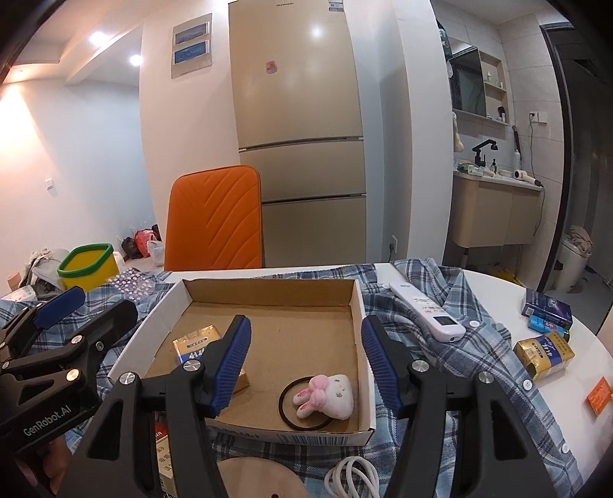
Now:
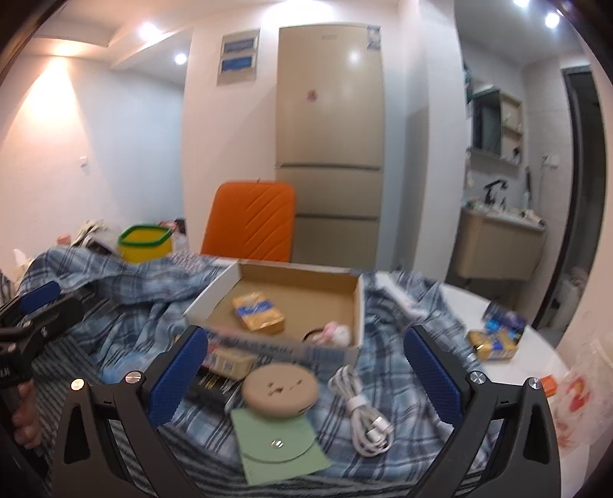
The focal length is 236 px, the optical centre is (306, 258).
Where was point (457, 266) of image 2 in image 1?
[455, 236]
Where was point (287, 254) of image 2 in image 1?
[258, 251]
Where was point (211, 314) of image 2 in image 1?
[151, 366]
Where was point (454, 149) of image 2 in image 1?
[439, 108]
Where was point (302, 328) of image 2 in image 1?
[278, 377]
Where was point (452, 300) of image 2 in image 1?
[481, 292]
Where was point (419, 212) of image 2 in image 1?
[408, 182]
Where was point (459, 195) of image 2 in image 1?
[450, 158]
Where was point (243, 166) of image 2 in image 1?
[208, 157]
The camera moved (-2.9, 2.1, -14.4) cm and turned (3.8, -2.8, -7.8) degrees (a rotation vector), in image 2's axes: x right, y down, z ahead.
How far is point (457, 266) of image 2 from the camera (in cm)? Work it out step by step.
In image 1: (455, 236)
Lens distortion: too large to triangulate
Estimated depth ~ 128.1 cm
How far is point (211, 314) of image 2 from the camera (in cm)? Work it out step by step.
In image 1: (151, 366)
Lens distortion: too large to triangulate
Estimated depth ~ 35.7 cm
